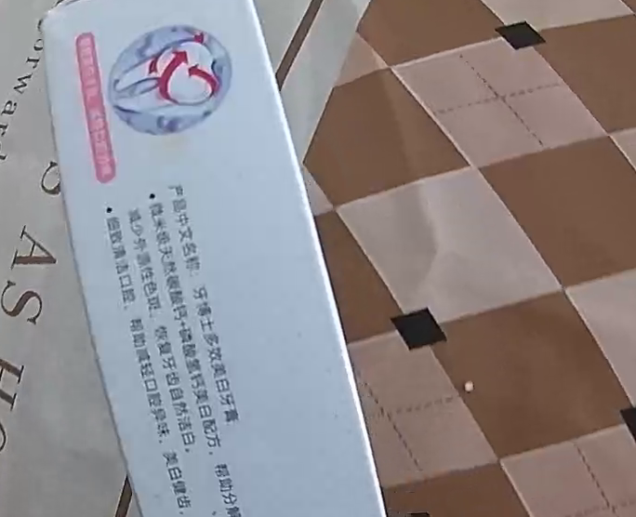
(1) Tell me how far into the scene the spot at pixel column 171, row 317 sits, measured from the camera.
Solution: ~3.1 in.
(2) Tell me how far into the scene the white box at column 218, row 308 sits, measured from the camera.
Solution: ~3.1 in.
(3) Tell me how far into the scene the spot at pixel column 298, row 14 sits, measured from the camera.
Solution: ~10.2 in.
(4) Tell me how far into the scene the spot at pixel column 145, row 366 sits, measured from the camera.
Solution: ~3.1 in.
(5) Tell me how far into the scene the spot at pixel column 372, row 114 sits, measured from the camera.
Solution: ~9.3 in.
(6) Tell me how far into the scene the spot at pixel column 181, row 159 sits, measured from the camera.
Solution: ~3.2 in.
